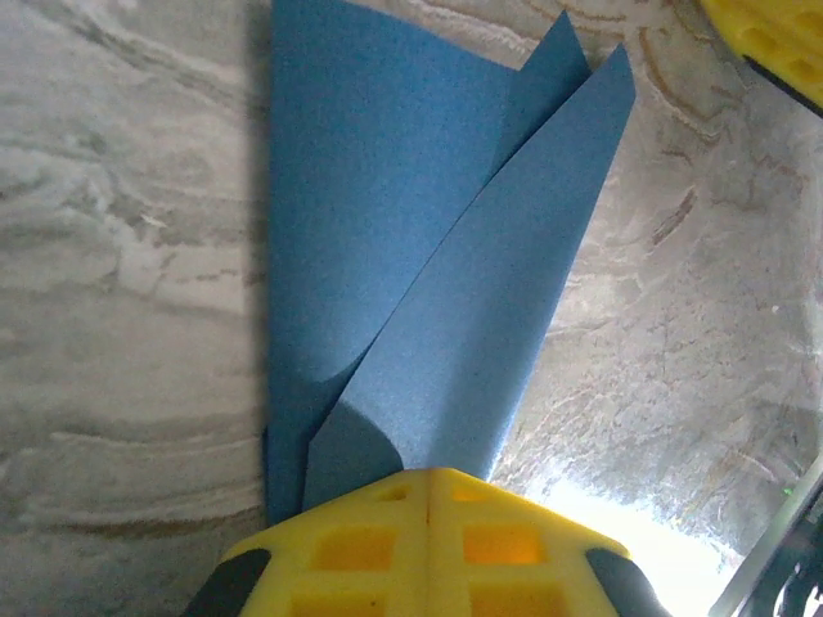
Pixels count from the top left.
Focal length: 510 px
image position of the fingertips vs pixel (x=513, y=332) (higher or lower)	Lower.
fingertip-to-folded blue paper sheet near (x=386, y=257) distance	5 centimeters.
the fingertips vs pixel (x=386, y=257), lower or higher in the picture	Lower.
